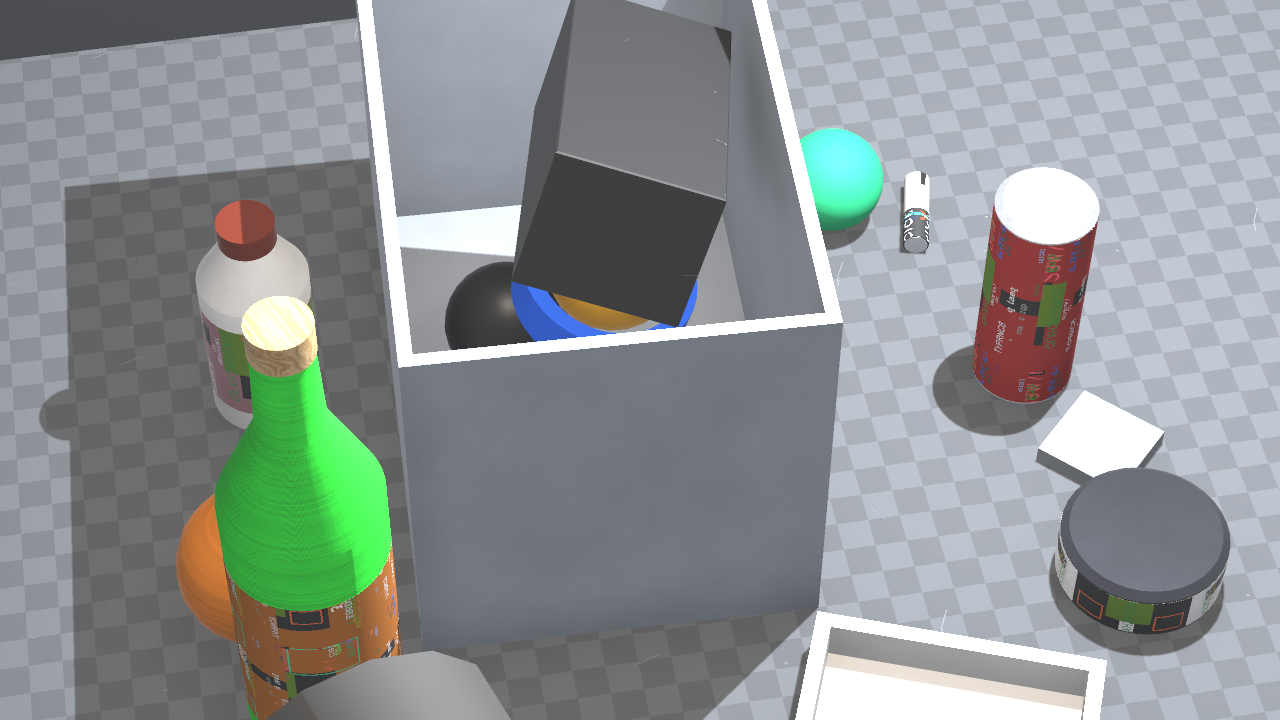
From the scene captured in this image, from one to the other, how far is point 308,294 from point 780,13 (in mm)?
400

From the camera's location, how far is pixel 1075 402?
1.600 metres

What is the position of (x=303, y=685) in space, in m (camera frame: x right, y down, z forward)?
(-0.154, 0.149, 1.383)

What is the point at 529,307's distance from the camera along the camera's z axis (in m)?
1.547

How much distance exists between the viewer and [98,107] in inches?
68.93

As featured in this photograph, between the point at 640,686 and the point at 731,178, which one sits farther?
the point at 731,178

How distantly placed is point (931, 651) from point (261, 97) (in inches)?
21.33

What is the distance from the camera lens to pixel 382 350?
1633 mm

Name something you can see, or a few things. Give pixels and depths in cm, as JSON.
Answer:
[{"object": "box", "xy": [626, 159], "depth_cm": 140.1}, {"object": "bottle", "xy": [301, 523], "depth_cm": 130.2}]

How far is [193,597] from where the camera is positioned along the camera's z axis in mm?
1470

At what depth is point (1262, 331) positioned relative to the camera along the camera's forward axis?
164.5cm

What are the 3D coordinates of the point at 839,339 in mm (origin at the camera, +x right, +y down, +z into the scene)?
(90, -9, 1365)

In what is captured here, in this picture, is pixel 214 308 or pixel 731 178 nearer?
pixel 214 308

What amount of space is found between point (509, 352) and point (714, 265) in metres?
0.344

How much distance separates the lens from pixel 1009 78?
177.0cm

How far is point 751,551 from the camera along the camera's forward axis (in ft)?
4.855

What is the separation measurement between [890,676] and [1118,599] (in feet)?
0.390

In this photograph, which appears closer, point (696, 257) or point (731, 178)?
point (696, 257)
